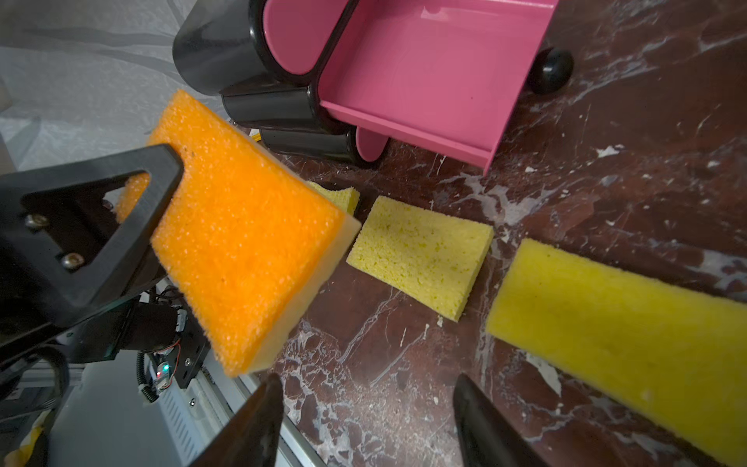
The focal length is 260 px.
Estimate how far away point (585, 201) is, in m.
0.195
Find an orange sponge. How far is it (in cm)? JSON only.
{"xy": [250, 240], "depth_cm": 10.3}
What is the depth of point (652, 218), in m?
0.172
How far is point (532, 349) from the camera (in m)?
0.167
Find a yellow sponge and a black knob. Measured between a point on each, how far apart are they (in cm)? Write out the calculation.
Yellow sponge: at (649, 339), depth ≈ 14.1 cm
Black knob: at (551, 70), depth ≈ 19.5 cm
Gap in the image plane ≈ 16.7 cm
Depth gap = 19.5 - 14.1 = 5.4 cm
Distance = √(gap in the image plane² + depth gap²) = √(16.7² + 5.4²) = 17.6 cm
